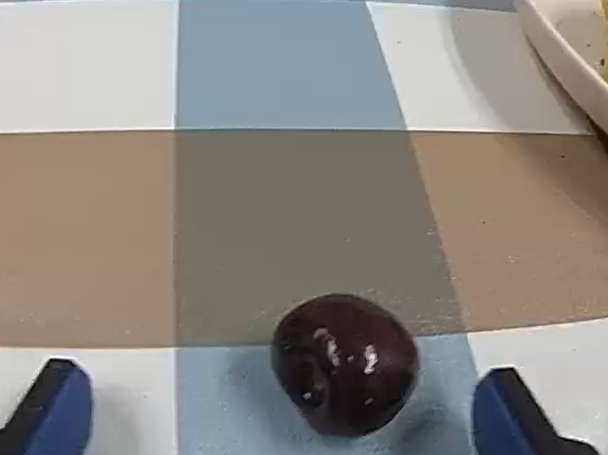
Query: What's the grasp width for the brown round fruit @ (348, 362) in centimetres? A rough figure will do.
Result: 3 cm
Query: Estimate how far from the lens the brown round fruit @ (348, 362) is. I need it in centimetres. A rough figure will do.
Result: 13 cm
